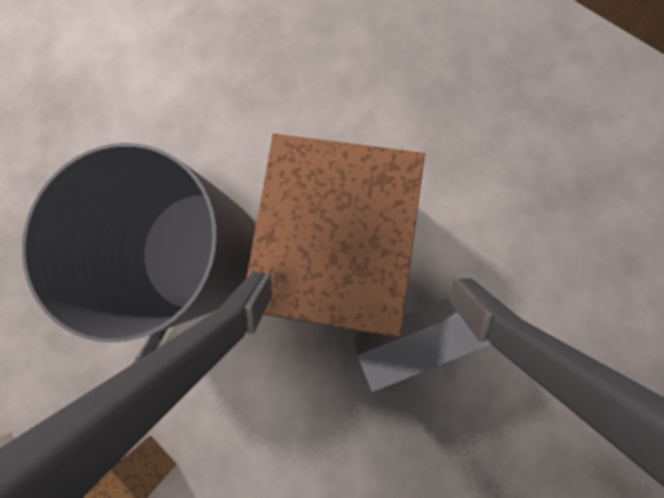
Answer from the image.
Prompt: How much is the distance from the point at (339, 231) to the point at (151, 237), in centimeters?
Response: 17.2 centimeters.

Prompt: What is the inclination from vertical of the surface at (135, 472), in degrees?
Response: 0 degrees.

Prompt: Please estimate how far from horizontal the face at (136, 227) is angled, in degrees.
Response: 87 degrees.

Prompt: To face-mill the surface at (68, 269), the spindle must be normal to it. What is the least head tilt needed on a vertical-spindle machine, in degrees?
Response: 89 degrees.

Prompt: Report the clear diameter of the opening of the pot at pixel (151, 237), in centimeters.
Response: 10.0 centimeters.

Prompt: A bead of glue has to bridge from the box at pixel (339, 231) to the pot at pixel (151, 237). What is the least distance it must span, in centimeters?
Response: 1.5 centimeters.

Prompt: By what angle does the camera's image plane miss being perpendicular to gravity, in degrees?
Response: 6 degrees.

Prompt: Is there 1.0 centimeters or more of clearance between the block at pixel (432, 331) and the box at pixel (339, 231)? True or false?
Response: False.

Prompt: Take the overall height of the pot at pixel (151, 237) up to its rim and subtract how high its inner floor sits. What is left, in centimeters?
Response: 8.1 centimeters.

